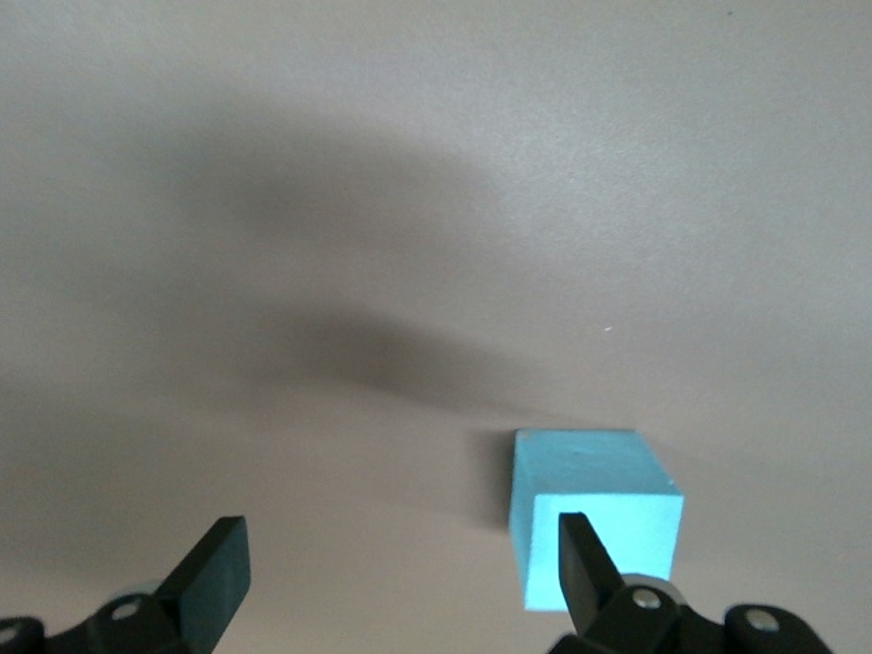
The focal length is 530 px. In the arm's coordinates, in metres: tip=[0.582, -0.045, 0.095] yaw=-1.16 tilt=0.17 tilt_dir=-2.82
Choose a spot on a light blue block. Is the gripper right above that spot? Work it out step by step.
Light blue block: pixel (604, 476)
Spot straight below the gripper: (417, 395)
Error right in the picture ≈ 0.079 m
Error up in the picture ≈ -0.020 m
Picture right, in the arm's axes = (cos(yaw), sin(yaw)) = (cos(-1.16), sin(-1.16)) = (0.399, -0.917)
Picture up, in the arm's axes = (-sin(yaw), cos(yaw)) = (0.917, 0.399)
Move = error right × picture right + error up × picture up = 0.079 × (0.399, -0.917) + (-0.020) × (0.917, 0.399) = (0.013, -0.080) m
Target = tip + move = (0.582, -0.045) + (0.013, -0.080) = (0.595, -0.125) m
Distance to move = √(0.013² + (-0.080)²) = 0.081 m
Lined up (within 0.02 m)? 0.081 ≥ 0.02, so no
